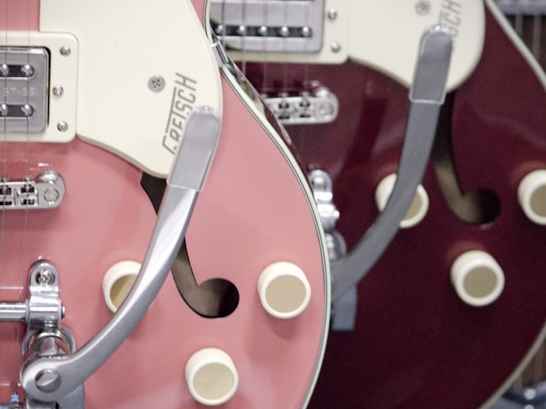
<question>What's the camera's distance to the surface at (506, 109), in cm? Just the number.</question>
<answer>78.3</answer>
<question>What's the depth of the chrome hardware at (150, 268) in this frame, in cm? Just the number.</question>
<answer>61.3</answer>
<question>Range to the f-hole at (183, 274), in cm? Just the number.</question>
<answer>66.5</answer>
<question>What's the range from the camera to the surface at (264, 297), in cm? Just the number.</question>
<answer>65.6</answer>
